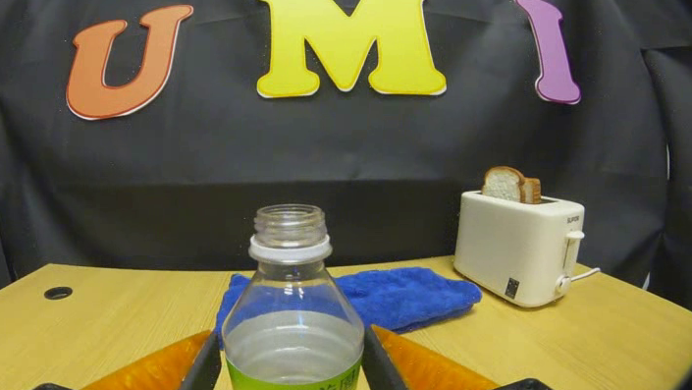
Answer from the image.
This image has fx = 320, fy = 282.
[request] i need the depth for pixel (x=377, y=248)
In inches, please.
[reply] 21.9
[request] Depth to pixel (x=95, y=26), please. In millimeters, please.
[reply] 414
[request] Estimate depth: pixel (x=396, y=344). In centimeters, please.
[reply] 12.6
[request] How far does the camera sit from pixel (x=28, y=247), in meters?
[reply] 0.422
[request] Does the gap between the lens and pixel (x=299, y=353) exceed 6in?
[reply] no
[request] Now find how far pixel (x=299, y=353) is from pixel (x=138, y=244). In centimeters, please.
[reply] 53.5
